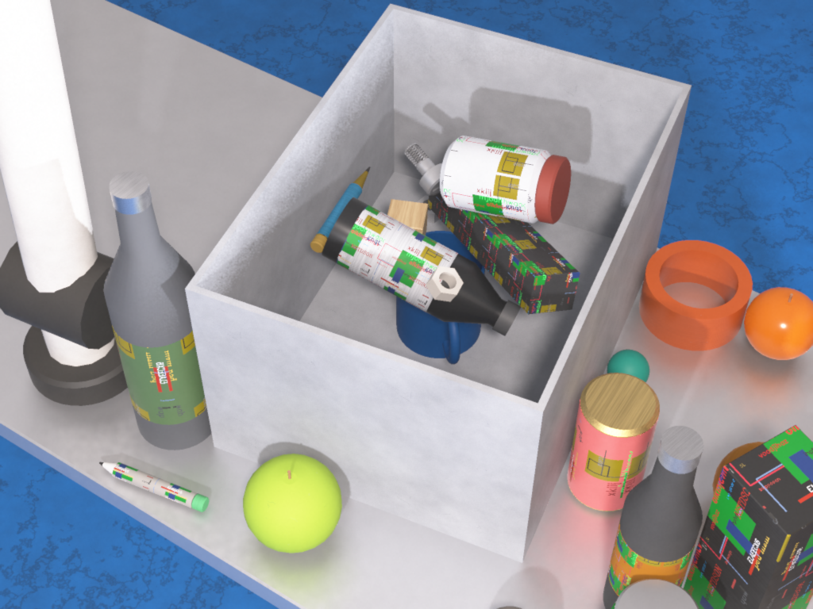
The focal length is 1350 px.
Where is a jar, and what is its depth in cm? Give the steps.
Position in the image: (505, 180)
Edges: (441, 167), (568, 192)
Size in pixels = sqrt((568 - 441)^2 + (192 - 167)^2) = 129 px
Physical size ≈ 11.6 cm
Depth = focal length * physical size / size in pixels = 1350 * 11.6 / 129 = 121.4 cm
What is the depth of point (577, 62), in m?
1.255
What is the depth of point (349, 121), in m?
1.284
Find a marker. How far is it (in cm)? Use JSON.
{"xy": [157, 485], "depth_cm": 119.1}
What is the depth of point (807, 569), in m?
1.040
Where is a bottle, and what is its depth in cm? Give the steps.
Position in the image: (154, 323)
Edges: (109, 315), (187, 307)
Size in pixels = sqrt((187 - 109)^2 + (315 - 307)^2) = 78 px
Physical size ≈ 6.5 cm
Depth = focal length * physical size / size in pixels = 1350 * 6.5 / 78 = 112.5 cm
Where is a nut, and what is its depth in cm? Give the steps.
Position in the image: (440, 289)
Edges: (433, 273), (455, 295)
Size in pixels = sqrt((455 - 433)^2 + (295 - 273)^2) = 31 px
Physical size ≈ 2.7 cm
Depth = focal length * physical size / size in pixels = 1350 * 2.7 / 31 = 117.6 cm
